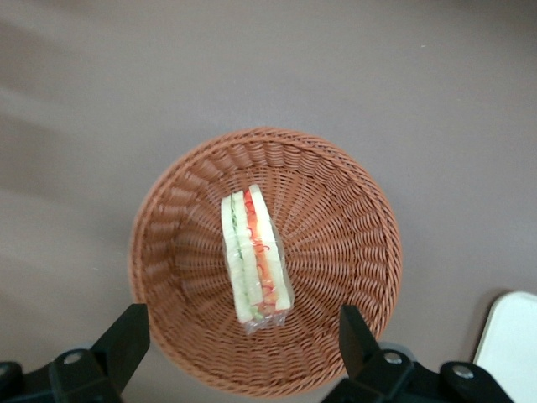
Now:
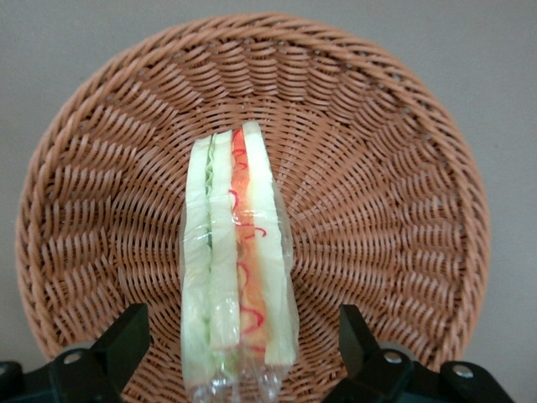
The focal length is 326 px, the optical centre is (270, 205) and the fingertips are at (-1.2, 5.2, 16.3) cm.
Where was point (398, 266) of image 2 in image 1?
[356, 259]
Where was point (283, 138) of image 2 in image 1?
[273, 190]
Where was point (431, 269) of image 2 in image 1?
[373, 258]
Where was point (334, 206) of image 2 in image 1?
[309, 227]
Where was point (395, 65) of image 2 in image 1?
[331, 147]
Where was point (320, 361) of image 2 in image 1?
[315, 326]
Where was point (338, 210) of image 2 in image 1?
[312, 229]
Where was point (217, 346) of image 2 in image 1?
[253, 304]
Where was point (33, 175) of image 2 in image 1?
[136, 230]
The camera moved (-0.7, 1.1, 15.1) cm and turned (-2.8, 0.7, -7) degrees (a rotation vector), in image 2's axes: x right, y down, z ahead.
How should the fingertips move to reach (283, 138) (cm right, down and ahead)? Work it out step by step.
Match in image 1: (273, 190)
Lens distortion: small
Without the rotation = (273, 190) rotated by (2.8, -0.7, 7) degrees = (272, 174)
Shift in y = 174 - 138 = 36 px
Pixels from centre = 174 - 205 = -31 px
Depth = (focal length * move down - pixels from centre * move ahead) / shift = (326 * 1.1 - (-31) * 15.1) / 36 = (358.6 - (-468.1)) / 36 = 826.7 / 36 = 23.0 cm
Right of the camera = (x - centre x) * depth / focal length = (283 - 270) * 23.0 / 326 = 0.9 cm
Down from the camera = (y - centre y) * depth / focal length = (138 - 205) * 23.0 / 326 = -4.7 cm
From the fingertips = (right, down, depth) - fingertips = (0.9, -4.7, 23.0) - (-1.2, 5.2, 16.3) = (2.1, -9.9, 6.7) cm
Between the fingers? no
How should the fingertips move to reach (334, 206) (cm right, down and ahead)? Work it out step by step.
Match in image 1: (309, 227)
Lens distortion: small
Without the rotation = (309, 227) rotated by (2.8, -0.7, 7) degrees = (303, 215)
Shift in x = 303 - 334 = -31 px
Pixels from centre = 303 - 270 = 33 px
Depth = (focal length * move right - pixels from centre * move ahead) / shift = (326 * (-0.7) - 33 * 15.1) / (-31) = (-228.2 - 498.3) / (-31) = -726.5 / (-31) = 23.4 cm
Right of the camera = (x - centre x) * depth / focal length = (334 - 270) * 23.4 / 326 = 4.6 cm
Down from the camera = (y - centre y) * depth / focal length = (206 - 205) * 23.4 / 326 = 0.1 cm
From the fingertips = (right, down, depth) - fingertips = (4.6, 0.1, 23.4) - (-1.2, 5.2, 16.3) = (5.8, -5.1, 7.1) cm
Between the fingers? no
